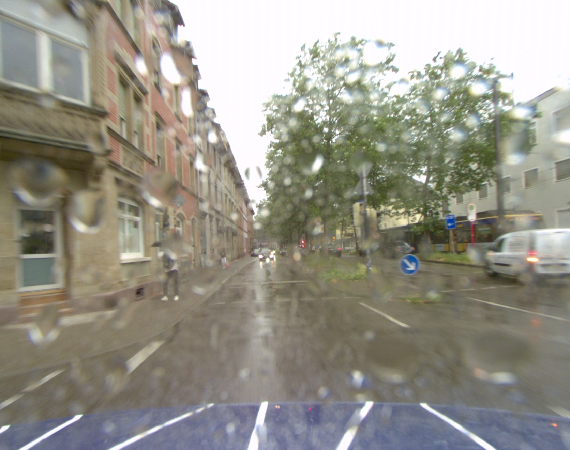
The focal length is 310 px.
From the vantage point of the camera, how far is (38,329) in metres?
6.15

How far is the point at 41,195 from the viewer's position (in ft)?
22.1

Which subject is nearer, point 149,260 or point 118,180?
point 118,180

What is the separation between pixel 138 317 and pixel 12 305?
2.53m

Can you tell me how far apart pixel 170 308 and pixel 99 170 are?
14.4 feet

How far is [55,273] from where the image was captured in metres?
7.19

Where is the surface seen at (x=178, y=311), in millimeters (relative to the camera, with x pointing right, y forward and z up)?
(-3048, 8416, -2447)

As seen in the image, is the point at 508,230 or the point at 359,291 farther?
the point at 508,230

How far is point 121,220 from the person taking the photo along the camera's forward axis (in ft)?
29.5

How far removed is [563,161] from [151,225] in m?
30.9

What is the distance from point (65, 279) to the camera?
692cm

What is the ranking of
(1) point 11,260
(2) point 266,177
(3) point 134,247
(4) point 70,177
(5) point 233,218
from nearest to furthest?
(1) point 11,260, (4) point 70,177, (3) point 134,247, (2) point 266,177, (5) point 233,218

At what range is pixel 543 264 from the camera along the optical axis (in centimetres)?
951

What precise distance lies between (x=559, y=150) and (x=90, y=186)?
108 feet

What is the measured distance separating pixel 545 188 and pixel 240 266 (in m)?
26.5

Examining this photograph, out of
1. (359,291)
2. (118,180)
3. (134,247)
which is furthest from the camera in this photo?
(359,291)

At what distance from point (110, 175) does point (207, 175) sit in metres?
14.3

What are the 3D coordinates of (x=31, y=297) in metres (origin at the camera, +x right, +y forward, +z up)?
(-5.94, 6.74, -1.70)

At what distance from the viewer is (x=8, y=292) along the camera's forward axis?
596 centimetres

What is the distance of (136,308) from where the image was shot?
28.2ft

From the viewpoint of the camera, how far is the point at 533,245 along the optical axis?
9894 millimetres

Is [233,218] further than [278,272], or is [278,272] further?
[233,218]

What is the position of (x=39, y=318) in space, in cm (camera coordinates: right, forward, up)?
(-553, 644, -208)
